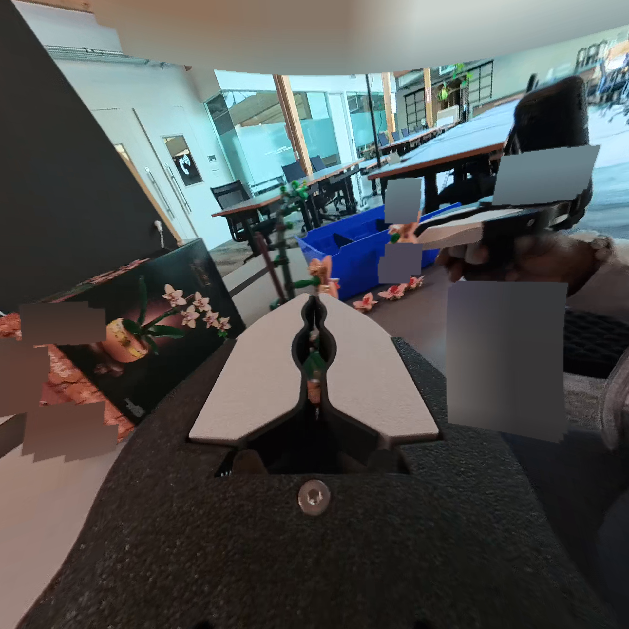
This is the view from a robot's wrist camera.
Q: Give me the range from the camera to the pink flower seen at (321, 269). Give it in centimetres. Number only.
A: 23.5
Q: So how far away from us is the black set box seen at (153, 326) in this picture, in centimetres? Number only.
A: 38.0
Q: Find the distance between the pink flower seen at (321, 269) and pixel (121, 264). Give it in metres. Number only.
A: 0.392
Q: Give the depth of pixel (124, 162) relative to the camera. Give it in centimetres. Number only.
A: 46.8
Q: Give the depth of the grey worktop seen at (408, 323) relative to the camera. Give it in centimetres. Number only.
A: 39.8
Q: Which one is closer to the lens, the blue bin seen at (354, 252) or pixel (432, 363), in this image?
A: pixel (432, 363)
